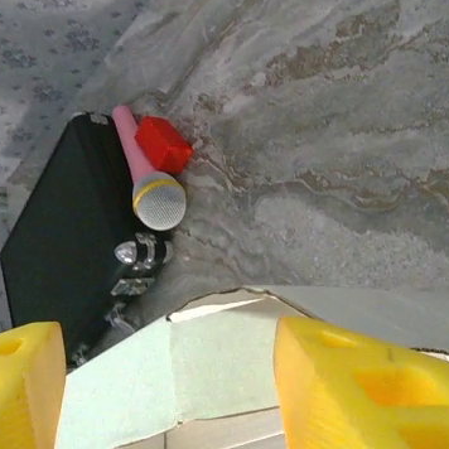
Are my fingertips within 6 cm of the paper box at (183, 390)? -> Yep.
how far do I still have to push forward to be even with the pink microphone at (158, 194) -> 33.4 cm.
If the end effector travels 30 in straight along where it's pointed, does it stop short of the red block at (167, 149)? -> Nope.
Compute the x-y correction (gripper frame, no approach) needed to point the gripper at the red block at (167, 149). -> Right: 0.3 cm / down: 12.5 cm.
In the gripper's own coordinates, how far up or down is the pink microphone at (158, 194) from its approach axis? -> Down: 15.8 cm.
